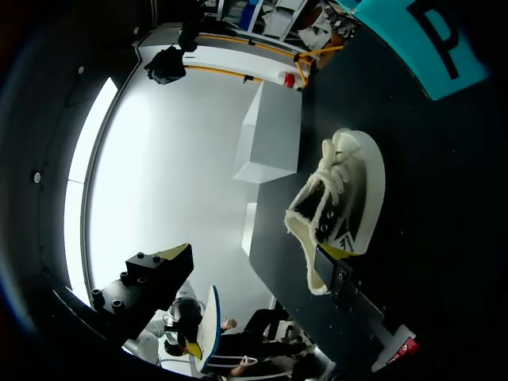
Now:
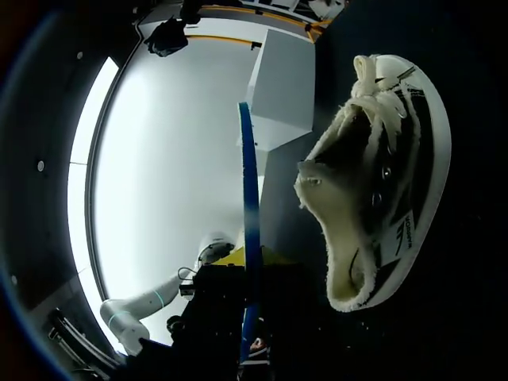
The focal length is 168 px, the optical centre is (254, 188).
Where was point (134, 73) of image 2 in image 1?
[133, 95]
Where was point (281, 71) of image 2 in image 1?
[273, 122]
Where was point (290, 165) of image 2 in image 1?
[277, 198]
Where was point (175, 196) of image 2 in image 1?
[169, 220]
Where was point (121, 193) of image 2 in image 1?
[116, 213]
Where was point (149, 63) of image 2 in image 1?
[148, 87]
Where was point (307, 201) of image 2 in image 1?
[291, 229]
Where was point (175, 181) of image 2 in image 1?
[170, 205]
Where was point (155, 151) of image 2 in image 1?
[151, 175]
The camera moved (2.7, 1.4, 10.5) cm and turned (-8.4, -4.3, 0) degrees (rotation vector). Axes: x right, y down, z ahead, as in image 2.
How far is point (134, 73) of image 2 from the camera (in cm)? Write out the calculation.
In image 1: (133, 95)
Lens distortion: too large to triangulate
Depth ≈ 125.6 cm
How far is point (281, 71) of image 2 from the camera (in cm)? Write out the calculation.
In image 1: (273, 122)
Lens distortion: too large to triangulate
Depth ≈ 31.3 cm
